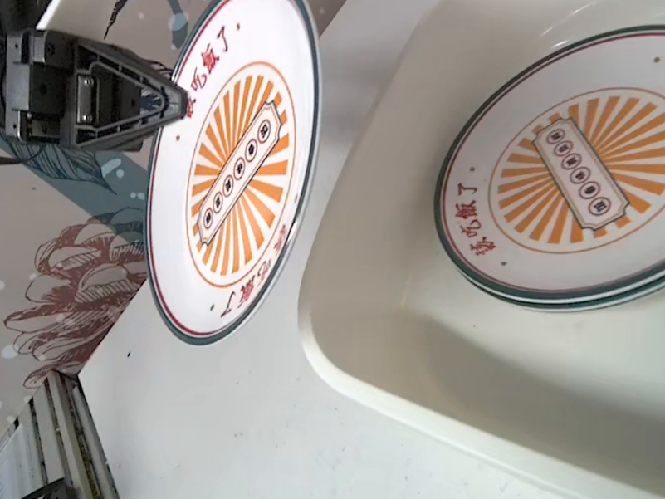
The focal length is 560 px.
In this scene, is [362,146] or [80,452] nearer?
[362,146]

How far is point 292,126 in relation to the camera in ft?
0.815

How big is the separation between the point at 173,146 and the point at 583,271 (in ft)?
0.795

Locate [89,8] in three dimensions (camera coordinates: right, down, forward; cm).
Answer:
(-16.3, -15.1, 35.8)

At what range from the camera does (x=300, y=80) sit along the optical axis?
240 mm

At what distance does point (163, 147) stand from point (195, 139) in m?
0.032

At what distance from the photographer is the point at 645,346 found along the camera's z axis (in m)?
0.285

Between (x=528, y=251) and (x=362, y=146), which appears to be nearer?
(x=528, y=251)

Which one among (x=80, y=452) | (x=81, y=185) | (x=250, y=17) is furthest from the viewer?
(x=81, y=185)

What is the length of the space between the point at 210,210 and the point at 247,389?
198 mm

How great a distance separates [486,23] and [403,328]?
0.222 metres

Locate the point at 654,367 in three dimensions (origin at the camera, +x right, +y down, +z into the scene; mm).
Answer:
(151, 52, 278)

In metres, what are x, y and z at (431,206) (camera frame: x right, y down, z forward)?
(0.070, -0.030, 0.413)

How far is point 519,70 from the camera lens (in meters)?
0.434

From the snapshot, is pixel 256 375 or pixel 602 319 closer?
pixel 602 319

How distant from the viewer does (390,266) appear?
0.390 meters

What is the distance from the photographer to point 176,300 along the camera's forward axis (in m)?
0.303

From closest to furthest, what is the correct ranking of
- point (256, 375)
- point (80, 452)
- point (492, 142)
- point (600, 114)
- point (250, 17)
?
point (250, 17), point (600, 114), point (492, 142), point (256, 375), point (80, 452)

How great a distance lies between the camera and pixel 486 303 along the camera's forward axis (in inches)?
13.90

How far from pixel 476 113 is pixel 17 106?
0.994 ft

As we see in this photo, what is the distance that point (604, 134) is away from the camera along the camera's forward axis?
0.339 metres

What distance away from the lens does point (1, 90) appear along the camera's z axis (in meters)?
0.360

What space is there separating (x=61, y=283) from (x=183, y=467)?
14.04 inches
